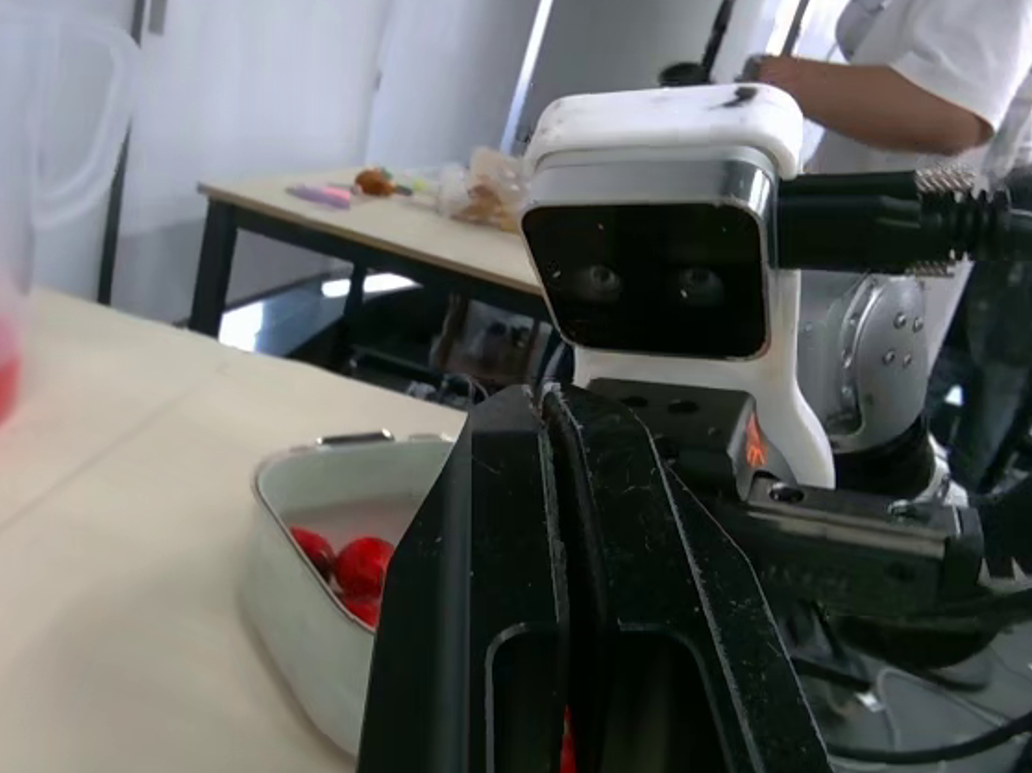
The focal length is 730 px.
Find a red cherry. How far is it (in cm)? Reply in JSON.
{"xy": [363, 563], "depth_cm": 33.3}
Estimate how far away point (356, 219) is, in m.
1.257
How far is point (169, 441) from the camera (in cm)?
49.6
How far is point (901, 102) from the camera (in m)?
0.883
